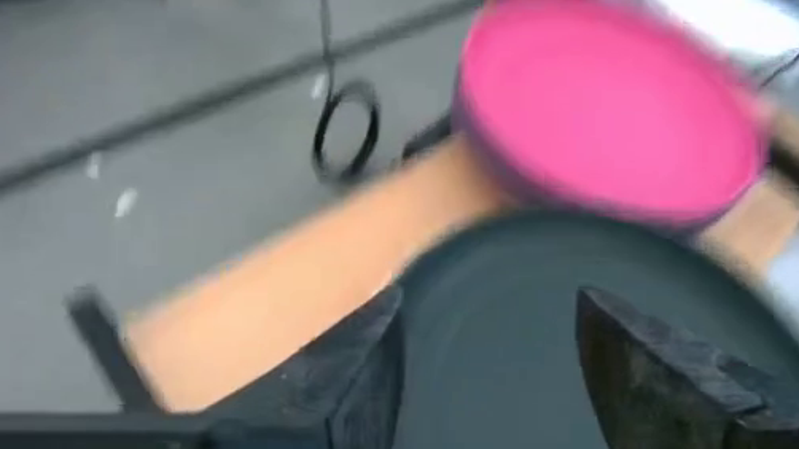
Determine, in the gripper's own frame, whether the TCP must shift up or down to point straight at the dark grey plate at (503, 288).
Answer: down
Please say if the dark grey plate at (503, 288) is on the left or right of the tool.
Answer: right
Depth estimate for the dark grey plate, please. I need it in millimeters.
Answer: approx. 260mm
